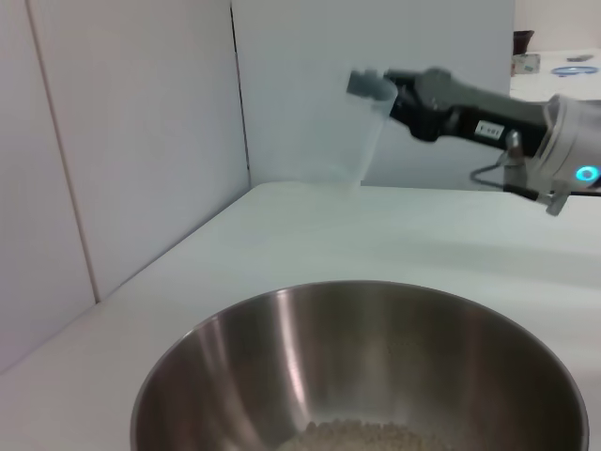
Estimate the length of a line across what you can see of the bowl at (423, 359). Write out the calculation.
True size ≈ 21.8 cm
Edges: (154, 366), (563, 366)
Apparent size = 563 - 154 = 409 px
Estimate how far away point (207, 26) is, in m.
0.77
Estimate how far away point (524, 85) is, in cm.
179.7
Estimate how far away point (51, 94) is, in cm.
50.9
